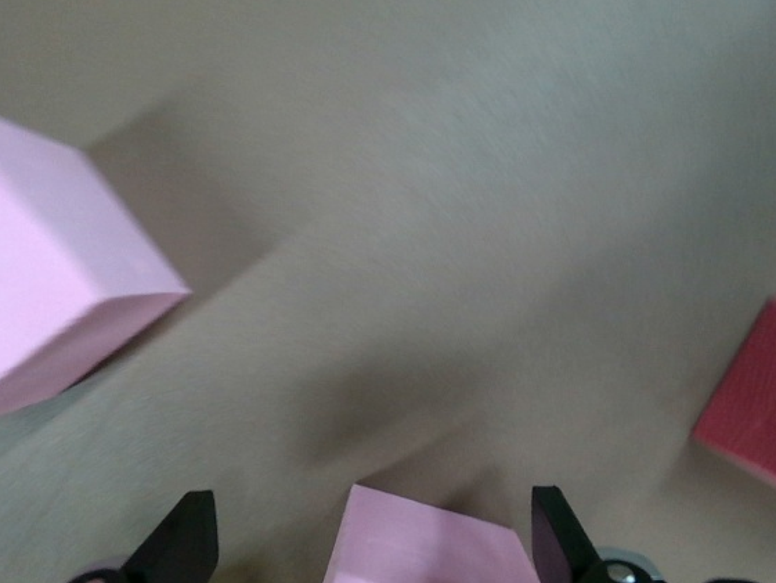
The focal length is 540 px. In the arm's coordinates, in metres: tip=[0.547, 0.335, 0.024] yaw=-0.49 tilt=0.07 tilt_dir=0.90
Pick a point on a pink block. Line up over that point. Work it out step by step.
Pink block: pixel (428, 565)
Going straight down, the gripper lands at: (378, 465)
Gap right in the image ≈ 0.016 m
Gap up in the image ≈ -0.014 m
Image right, in the arm's axes = (cos(yaw), sin(yaw)) = (cos(-0.49), sin(-0.49)) = (0.882, -0.471)
Image up, in the arm's axes = (-sin(yaw), cos(yaw)) = (0.471, 0.882)
Move = gap right × image right + gap up × image up = 0.016 × (0.882, -0.471) + (-0.014) × (0.471, 0.882) = (0.008, -0.020) m
Target = tip + move = (0.547, 0.335) + (0.008, -0.020) = (0.555, 0.315) m
Length of the move = √(0.008² + (-0.020)²) = 0.022 m
Already lined up (within 0.02 m)? 0.022 ≥ 0.02, so no
